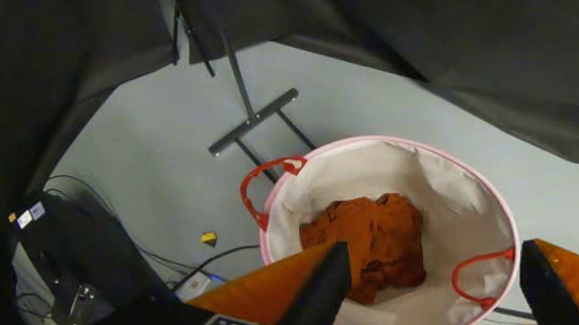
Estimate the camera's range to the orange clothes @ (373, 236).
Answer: It's about 0.74 m away.
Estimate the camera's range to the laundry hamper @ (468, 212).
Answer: It's about 0.56 m away.
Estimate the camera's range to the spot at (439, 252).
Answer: It's about 0.69 m away.
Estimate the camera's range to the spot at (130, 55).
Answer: It's about 1.02 m away.
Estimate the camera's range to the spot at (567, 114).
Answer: It's about 0.60 m away.
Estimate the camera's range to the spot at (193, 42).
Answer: It's about 1.02 m away.
